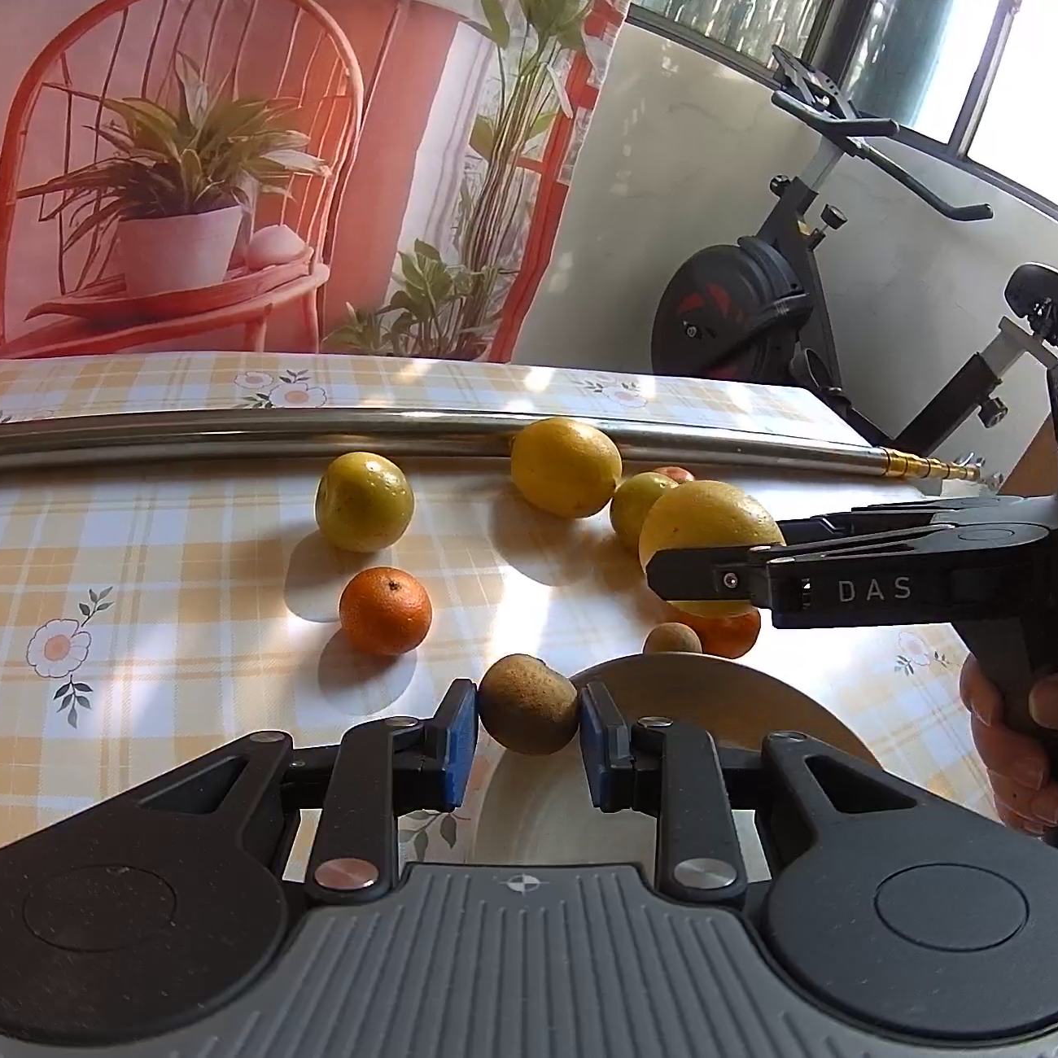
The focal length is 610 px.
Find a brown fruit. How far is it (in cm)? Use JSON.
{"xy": [525, 699], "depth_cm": 14.1}
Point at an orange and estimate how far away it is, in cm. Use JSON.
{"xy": [384, 608], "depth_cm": 23.1}
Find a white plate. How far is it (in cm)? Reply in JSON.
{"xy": [538, 817], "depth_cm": 20.2}
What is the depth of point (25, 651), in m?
0.189
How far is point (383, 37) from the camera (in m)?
0.478
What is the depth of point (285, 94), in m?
0.449
